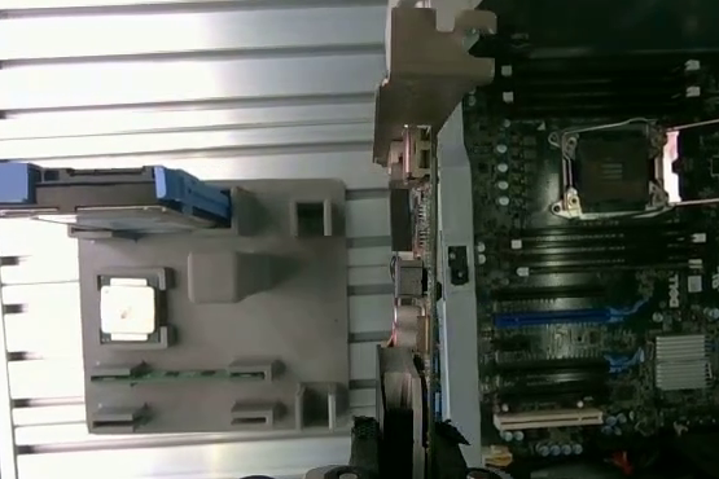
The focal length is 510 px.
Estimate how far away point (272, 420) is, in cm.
41.0
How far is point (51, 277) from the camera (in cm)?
42.5
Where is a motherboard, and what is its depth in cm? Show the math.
Pixel: (632, 218)
Endpoints: (627, 58), (629, 445)
Size in pixels = sqrt((629 - 627)^2 + (445 - 58)^2) = 387 px
Actual size ≈ 31.4 cm
Depth = focal length * actual size / size in pixels = 510 * 31.4 / 387 = 41.4 cm
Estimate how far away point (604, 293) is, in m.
0.417
